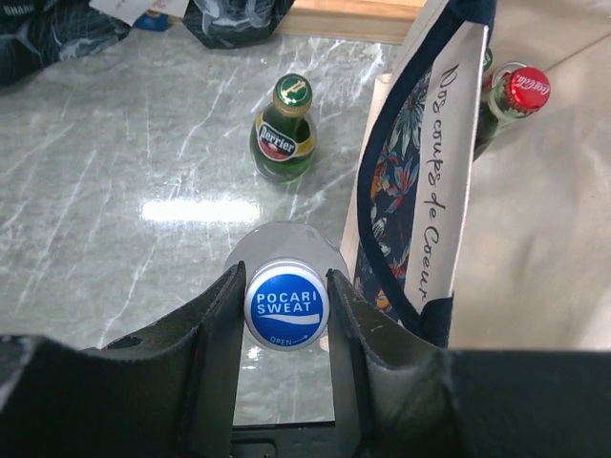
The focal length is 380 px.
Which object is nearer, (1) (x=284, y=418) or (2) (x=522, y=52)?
(2) (x=522, y=52)

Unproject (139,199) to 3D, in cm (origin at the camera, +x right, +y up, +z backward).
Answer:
(-18.9, 3.6, -42.8)

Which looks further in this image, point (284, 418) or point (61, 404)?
point (284, 418)

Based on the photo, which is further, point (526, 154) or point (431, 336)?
point (526, 154)

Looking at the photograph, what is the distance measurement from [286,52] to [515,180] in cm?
30.2

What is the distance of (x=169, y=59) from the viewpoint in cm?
44.3

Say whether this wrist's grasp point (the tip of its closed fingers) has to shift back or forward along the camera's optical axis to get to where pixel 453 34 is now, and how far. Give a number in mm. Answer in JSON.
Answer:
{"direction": "forward", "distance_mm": 84}

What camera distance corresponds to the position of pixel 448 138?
245mm

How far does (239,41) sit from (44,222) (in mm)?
301

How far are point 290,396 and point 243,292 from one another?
13.50 inches

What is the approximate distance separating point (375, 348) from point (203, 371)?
38mm

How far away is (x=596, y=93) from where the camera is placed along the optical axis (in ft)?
0.975

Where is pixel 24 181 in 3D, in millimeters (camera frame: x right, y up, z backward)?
(-315, 56, -416)

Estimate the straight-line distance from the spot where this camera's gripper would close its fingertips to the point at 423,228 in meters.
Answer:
0.158

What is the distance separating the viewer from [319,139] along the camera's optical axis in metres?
0.455

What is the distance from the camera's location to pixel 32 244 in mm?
412

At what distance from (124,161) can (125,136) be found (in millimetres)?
29

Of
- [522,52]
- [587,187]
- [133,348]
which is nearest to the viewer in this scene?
[133,348]

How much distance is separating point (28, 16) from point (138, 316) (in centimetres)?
33.5

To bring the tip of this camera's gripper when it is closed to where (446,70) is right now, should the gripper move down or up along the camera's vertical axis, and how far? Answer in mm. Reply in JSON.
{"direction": "up", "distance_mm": 125}

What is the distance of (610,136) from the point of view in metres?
0.281

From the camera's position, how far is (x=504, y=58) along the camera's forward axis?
35.0cm

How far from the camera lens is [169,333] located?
0.268 ft

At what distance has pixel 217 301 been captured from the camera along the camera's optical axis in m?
0.105

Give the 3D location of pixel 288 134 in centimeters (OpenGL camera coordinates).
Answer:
(-1.3, 8.0, -30.9)

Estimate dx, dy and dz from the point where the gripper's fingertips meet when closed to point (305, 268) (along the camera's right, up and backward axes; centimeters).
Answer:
(0.6, 0.5, 1.9)

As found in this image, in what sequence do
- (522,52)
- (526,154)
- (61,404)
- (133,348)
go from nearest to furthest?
(61,404) < (133,348) < (522,52) < (526,154)
